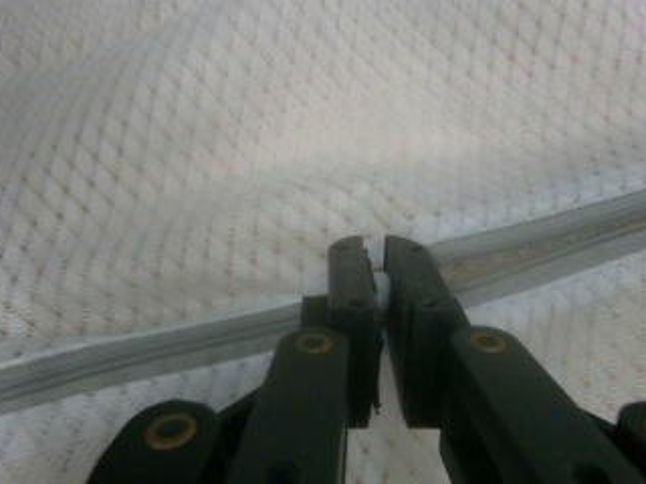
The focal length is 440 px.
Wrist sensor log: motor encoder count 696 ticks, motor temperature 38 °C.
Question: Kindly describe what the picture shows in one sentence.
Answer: A dark two-fingered gripper is positioned over a grey zipper that runs across a white, textured fabric.

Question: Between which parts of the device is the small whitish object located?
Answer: Between the two dark gripper fingers

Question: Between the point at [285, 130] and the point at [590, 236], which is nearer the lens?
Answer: the point at [590, 236]

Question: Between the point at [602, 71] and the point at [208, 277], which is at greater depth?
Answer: the point at [602, 71]

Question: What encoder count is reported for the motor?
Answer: 696 ticks

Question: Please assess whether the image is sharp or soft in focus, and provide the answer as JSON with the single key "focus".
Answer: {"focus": "soft"}

